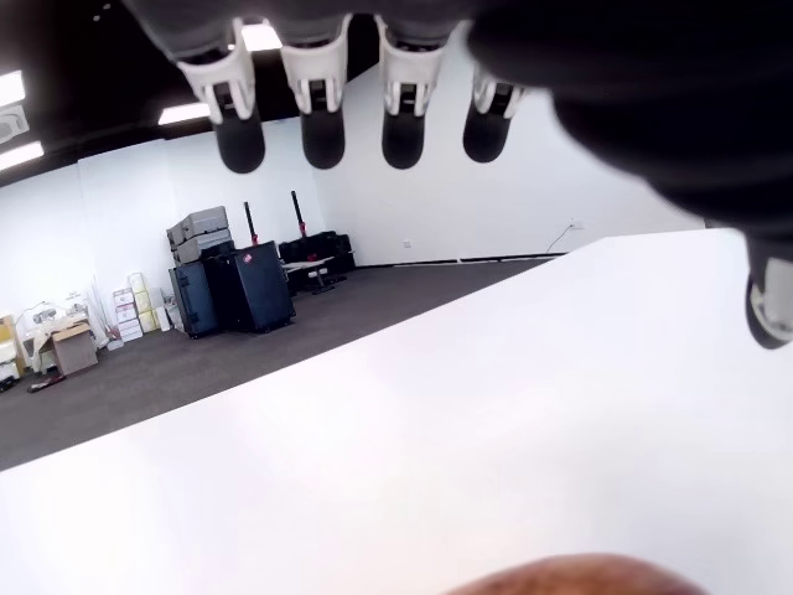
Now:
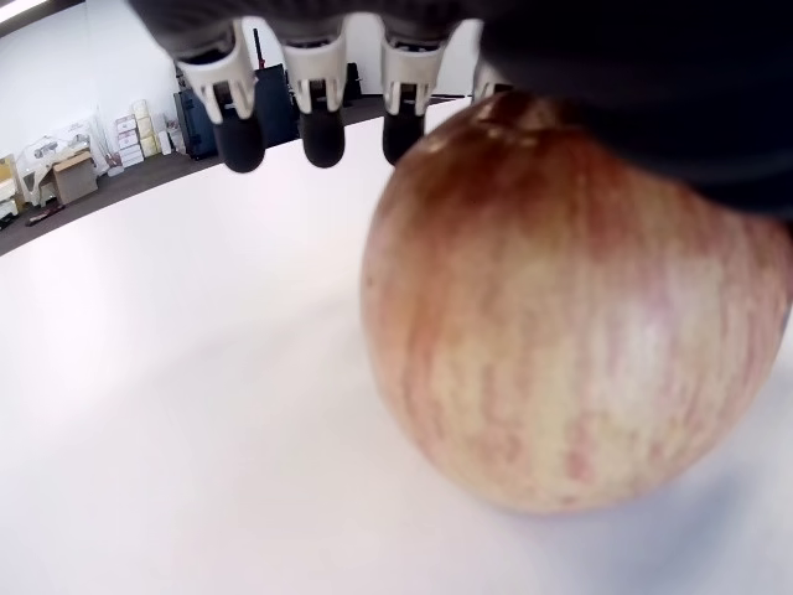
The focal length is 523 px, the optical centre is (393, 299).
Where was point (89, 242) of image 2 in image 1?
[68, 488]
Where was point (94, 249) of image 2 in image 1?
[73, 500]
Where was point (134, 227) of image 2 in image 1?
[111, 479]
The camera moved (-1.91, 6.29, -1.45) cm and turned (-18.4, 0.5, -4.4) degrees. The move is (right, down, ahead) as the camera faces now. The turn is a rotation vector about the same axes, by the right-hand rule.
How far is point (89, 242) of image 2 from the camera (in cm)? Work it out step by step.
Same point in image 1: (68, 488)
Lens distortion: too large to triangulate
Depth by eye ≈ 33.0 cm
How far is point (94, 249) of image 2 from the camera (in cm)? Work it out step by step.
Same point in image 1: (73, 500)
Lens distortion: too large to triangulate
Depth by eye ≈ 31.6 cm
